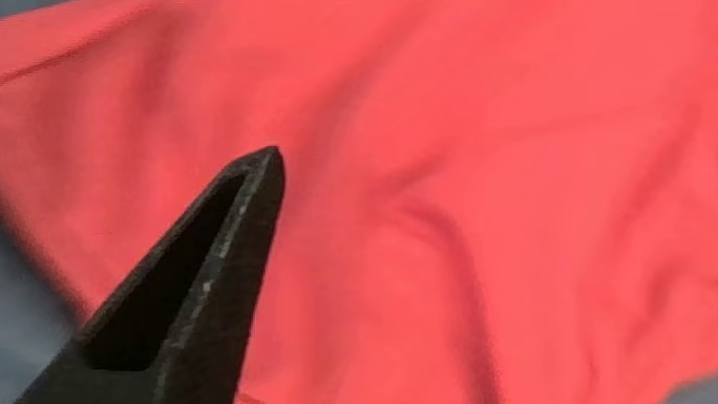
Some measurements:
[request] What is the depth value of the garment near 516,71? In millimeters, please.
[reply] Maybe 214 mm.
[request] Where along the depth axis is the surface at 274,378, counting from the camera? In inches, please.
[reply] 7.7 in, roughly.
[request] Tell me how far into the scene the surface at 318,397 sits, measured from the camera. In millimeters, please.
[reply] Looks like 196 mm.
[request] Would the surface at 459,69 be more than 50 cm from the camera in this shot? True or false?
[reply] False.
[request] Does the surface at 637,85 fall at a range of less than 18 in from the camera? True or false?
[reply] True.
